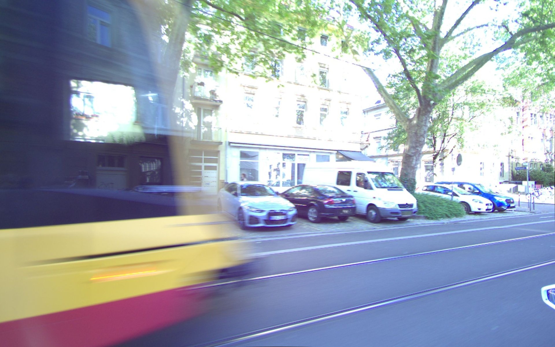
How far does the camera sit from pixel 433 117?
2896 cm

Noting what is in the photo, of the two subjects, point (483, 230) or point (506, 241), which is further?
point (483, 230)

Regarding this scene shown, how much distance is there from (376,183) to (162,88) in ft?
40.8

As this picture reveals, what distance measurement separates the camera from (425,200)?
13.3 meters

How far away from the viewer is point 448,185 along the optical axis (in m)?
15.9

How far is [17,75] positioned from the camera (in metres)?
1.55

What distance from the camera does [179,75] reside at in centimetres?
208

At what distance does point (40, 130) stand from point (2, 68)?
342 millimetres

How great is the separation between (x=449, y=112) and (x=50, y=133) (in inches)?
1332

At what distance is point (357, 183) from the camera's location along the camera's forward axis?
1264 centimetres

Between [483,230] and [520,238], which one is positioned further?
[483,230]

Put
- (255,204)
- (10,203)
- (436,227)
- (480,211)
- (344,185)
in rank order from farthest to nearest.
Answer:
(480,211) > (344,185) > (436,227) > (255,204) > (10,203)

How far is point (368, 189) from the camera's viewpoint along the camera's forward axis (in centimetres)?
1161

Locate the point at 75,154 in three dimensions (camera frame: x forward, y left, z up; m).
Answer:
(1.69, 1.22, 0.12)

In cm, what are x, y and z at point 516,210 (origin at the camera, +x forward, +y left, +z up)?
(1595, -1329, -188)

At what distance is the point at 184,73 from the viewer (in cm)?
215

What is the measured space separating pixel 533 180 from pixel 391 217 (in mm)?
38389

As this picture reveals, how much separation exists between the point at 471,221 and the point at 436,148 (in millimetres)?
26241

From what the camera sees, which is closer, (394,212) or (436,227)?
(436,227)

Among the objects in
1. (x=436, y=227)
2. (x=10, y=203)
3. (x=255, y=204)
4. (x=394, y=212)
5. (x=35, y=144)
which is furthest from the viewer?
(x=394, y=212)

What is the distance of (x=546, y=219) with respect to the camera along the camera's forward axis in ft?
37.0

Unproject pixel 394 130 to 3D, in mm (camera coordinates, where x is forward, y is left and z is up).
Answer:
(33736, -13581, 5090)

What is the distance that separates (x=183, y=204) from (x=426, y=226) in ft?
32.5
